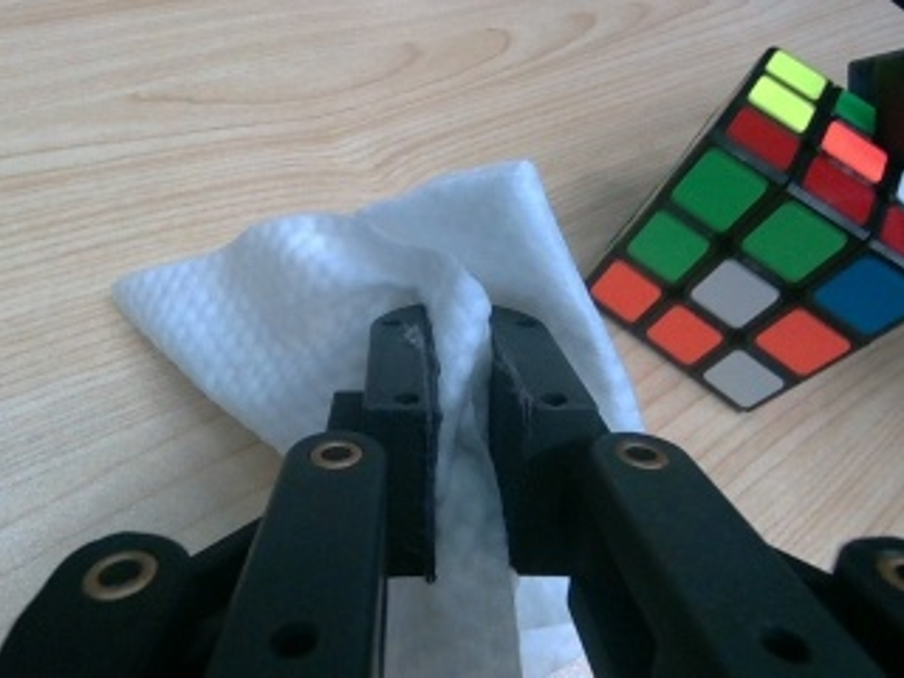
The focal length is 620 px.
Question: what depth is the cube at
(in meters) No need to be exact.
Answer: about 0.13 m

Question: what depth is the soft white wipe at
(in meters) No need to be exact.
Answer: about 0.10 m

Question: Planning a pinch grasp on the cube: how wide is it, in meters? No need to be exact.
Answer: about 0.06 m

